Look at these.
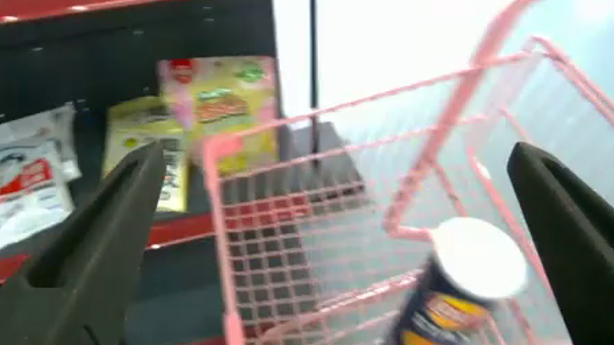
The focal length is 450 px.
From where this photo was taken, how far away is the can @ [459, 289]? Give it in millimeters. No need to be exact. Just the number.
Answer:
339
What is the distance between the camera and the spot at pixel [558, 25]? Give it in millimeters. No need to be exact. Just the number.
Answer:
1828
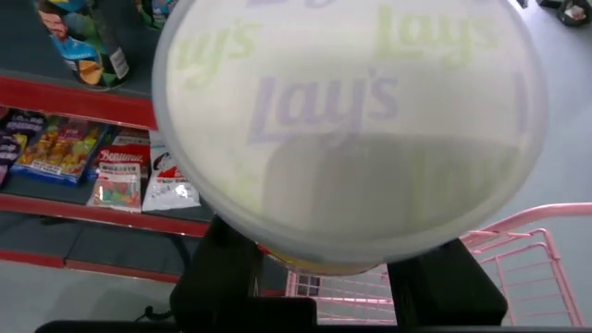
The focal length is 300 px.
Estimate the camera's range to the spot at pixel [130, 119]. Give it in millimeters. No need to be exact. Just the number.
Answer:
402
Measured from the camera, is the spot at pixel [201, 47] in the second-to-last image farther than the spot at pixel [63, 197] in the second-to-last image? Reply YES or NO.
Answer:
YES
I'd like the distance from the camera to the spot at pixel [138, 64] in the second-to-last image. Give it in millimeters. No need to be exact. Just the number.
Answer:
822
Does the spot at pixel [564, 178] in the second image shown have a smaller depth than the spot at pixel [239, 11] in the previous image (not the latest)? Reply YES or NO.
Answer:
NO
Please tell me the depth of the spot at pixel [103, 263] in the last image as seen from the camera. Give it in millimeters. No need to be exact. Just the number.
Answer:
1024
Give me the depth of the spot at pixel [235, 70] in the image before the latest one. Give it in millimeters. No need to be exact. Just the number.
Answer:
662
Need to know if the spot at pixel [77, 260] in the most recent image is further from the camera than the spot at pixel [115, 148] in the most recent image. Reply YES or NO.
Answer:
YES
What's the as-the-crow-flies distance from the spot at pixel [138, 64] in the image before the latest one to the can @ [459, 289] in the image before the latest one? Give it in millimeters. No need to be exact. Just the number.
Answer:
703
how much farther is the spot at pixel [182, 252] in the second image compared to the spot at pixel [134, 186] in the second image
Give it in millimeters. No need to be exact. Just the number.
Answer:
321
